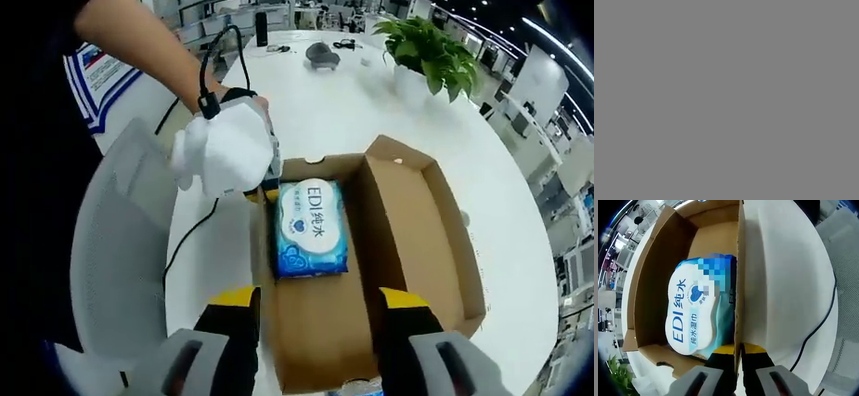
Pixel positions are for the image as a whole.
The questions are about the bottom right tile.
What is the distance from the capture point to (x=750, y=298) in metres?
0.14

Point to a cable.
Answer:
(820, 326)

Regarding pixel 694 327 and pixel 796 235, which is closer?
pixel 694 327

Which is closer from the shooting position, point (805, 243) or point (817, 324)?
point (817, 324)

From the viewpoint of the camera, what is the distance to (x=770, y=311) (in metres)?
0.13

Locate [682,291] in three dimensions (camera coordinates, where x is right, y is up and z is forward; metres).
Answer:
(-0.052, 0.008, 0.098)

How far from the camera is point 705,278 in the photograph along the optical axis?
0.09m

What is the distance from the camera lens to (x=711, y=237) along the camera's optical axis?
0.18 metres

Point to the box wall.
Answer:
(740, 269)

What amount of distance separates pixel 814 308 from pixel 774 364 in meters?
0.11

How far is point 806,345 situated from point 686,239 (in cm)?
33.2

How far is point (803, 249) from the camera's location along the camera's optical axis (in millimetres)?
125

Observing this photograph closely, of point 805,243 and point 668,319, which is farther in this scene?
point 805,243

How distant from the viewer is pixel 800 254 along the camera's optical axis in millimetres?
127

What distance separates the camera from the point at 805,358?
0.317 feet

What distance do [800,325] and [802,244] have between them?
0.16m

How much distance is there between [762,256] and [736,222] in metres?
0.12

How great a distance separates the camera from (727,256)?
0.10 m

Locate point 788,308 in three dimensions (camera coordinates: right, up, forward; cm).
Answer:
(9.0, -1.5, 12.2)
